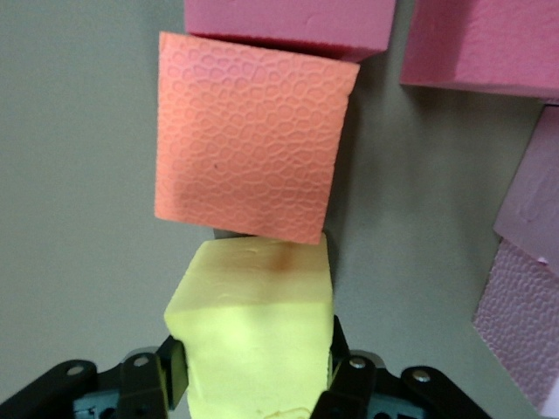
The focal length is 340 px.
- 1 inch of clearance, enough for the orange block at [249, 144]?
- No.
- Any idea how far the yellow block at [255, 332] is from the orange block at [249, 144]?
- 2.7 inches.
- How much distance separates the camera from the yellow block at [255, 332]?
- 4.9 inches.
